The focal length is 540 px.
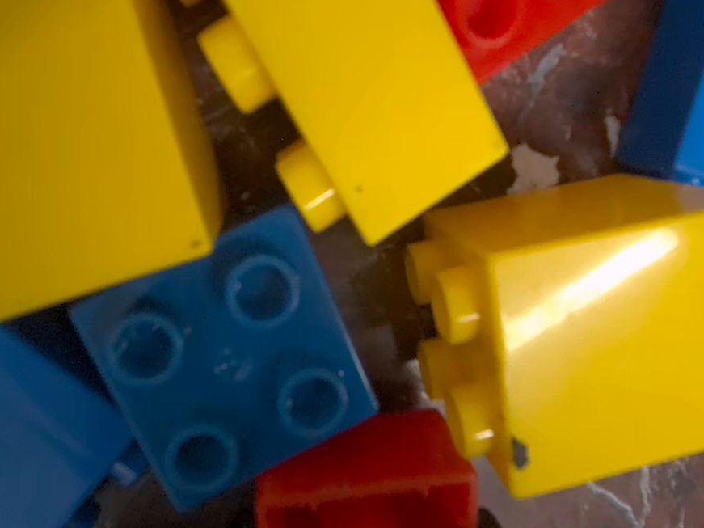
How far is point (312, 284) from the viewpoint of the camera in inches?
2.94

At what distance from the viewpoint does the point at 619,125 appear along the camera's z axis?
0.097 m

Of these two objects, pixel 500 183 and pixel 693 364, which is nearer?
pixel 693 364

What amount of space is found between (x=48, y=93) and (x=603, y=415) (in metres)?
0.074

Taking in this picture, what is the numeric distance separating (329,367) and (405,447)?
22 mm

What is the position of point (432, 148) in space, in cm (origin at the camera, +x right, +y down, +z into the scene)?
(0.9, -1.2, 6.1)

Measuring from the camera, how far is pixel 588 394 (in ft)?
0.234

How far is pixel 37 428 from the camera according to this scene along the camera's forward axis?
3.07 inches

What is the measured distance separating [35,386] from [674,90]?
104 mm

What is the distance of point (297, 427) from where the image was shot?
2.95 inches

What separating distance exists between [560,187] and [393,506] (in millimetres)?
56

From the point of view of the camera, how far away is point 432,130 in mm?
60

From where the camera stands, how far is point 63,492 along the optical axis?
0.264ft

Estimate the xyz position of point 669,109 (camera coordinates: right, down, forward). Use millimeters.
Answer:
(52, -24, 86)

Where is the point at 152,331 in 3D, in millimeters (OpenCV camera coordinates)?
(-26, 8, 73)

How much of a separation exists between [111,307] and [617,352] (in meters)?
0.066

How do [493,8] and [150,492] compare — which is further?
[150,492]

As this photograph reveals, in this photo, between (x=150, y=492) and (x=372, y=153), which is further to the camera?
(x=150, y=492)

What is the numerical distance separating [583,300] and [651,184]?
0.096 feet

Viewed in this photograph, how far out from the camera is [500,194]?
0.317 feet

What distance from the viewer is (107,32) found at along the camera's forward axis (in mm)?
53
